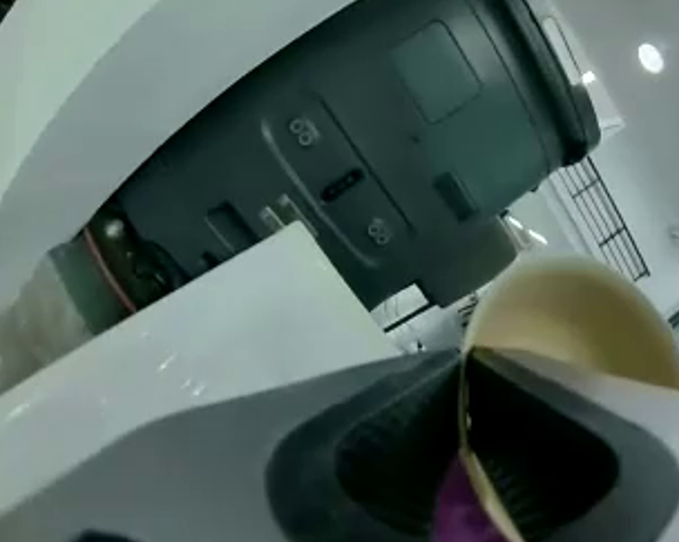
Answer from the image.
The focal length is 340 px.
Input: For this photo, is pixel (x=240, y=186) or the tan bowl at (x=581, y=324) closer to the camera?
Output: The tan bowl at (x=581, y=324)
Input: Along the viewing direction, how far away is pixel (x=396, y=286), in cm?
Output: About 71.4 cm
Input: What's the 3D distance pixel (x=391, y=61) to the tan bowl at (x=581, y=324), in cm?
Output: About 50.9 cm
